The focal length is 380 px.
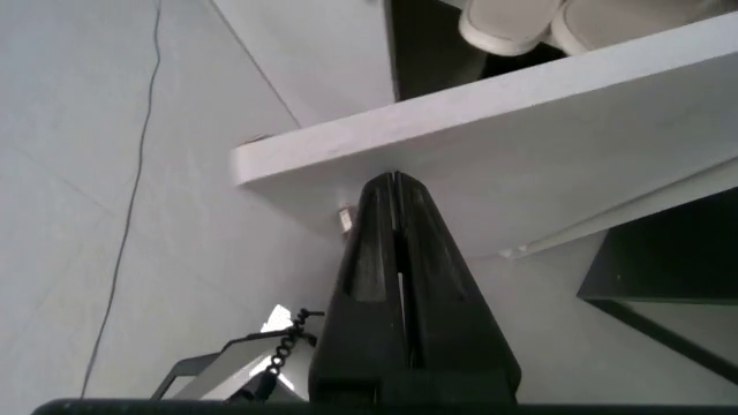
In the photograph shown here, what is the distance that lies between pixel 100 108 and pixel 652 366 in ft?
5.60

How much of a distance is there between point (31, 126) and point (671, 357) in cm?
197.0

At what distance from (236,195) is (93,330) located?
0.57 m

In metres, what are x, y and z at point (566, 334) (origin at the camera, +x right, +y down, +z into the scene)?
(0.470, 0.304, 0.880)

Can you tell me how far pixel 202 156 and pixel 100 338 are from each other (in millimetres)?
596

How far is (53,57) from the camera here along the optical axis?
132.5 centimetres

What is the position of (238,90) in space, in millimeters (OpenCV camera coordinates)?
(-392, -352, 1154)

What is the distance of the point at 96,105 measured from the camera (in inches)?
48.96

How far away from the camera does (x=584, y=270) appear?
90.4 centimetres

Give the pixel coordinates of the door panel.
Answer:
[555,115]

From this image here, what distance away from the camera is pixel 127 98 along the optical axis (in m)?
1.23

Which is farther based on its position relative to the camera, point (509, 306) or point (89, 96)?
point (89, 96)

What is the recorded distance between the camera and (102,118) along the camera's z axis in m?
1.23

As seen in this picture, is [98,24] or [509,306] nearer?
[509,306]

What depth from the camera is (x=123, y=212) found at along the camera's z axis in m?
1.14

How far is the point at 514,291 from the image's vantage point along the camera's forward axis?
91.7 centimetres

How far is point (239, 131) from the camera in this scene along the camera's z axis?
1122mm
